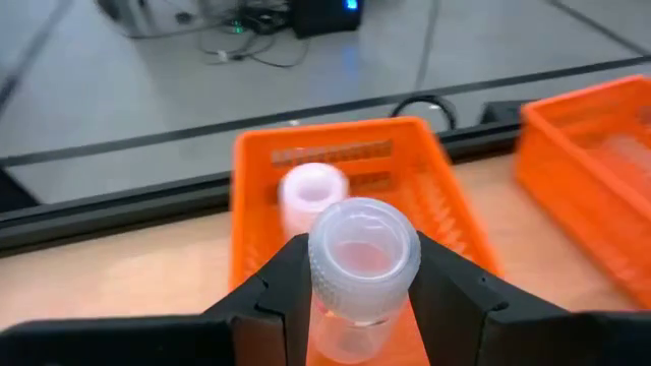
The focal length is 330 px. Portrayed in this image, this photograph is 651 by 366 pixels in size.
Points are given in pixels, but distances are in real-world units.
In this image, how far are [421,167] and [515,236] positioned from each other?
7.9 cm

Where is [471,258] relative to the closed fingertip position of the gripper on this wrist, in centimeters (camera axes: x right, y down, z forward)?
(6.2, 1.7, 5.6)

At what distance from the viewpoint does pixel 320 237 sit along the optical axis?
92 mm

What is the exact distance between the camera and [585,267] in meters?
0.200

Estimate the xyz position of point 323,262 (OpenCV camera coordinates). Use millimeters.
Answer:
(-1, 20, 88)

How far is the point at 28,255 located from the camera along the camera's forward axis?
0.208 m

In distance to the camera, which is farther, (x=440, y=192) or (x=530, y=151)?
(x=530, y=151)

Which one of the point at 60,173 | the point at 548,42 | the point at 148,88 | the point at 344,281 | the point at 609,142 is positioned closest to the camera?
the point at 344,281

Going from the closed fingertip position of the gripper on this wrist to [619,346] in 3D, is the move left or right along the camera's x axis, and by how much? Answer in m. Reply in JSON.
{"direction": "right", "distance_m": 0.022}

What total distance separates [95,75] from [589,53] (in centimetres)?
295.2

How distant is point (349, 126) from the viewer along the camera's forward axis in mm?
205

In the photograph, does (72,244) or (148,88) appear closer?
(72,244)

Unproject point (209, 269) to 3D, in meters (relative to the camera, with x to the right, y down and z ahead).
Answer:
(-0.073, 0.051, 0.200)

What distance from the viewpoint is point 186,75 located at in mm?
1887

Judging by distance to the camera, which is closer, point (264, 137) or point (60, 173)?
point (264, 137)

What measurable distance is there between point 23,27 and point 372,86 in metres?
2.433

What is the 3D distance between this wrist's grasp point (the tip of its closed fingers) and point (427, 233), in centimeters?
11.0

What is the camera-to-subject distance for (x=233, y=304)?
0.202 feet

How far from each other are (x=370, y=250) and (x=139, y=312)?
16.0 cm

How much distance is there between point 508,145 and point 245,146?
0.651 feet

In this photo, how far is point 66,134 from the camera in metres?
1.577

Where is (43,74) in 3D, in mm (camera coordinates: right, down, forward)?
(-1658, -650, 1897)

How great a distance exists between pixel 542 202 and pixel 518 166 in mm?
29

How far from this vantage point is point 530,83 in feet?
5.886

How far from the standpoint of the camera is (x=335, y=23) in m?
2.144

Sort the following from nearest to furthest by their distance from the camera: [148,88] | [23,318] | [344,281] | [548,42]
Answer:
[344,281], [23,318], [148,88], [548,42]

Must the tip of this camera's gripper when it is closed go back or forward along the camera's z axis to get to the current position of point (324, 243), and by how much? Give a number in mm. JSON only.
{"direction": "back", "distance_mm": 19}
